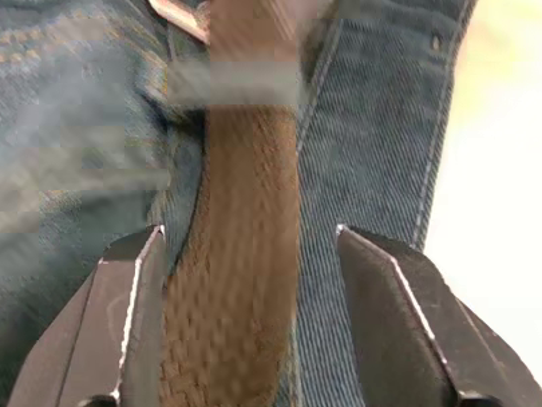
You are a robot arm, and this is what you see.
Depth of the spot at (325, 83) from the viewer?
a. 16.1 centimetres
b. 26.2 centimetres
a.

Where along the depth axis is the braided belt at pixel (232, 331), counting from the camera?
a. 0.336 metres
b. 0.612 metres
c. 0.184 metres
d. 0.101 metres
d.

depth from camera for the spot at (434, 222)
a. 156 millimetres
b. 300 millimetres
a.

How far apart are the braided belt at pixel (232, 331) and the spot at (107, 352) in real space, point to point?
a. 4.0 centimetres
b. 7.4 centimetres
a.

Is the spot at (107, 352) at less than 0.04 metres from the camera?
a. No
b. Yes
a.

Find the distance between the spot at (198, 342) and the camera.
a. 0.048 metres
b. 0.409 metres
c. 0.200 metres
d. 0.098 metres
d.

